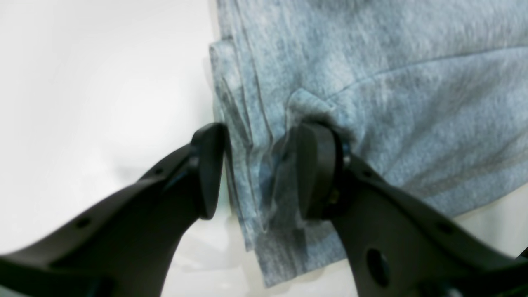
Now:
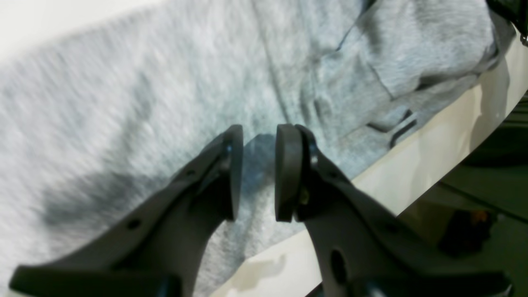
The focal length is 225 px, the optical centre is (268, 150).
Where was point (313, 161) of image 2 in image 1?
on the gripper
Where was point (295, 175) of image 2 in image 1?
on the gripper
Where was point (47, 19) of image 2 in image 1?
out of view
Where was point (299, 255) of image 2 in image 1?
out of view
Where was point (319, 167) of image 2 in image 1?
on the gripper
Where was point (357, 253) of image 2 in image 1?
on the gripper
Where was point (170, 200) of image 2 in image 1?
on the gripper
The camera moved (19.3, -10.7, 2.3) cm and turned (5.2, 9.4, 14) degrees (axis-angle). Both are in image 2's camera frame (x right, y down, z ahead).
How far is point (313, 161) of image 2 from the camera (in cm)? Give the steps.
Match in image 1: it moves with the camera, so can't triangulate
Estimated depth ≈ 8.6 cm
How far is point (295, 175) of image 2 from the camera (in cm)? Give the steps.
Match in image 1: it moves with the camera, so can't triangulate
Estimated depth ≈ 8.8 cm
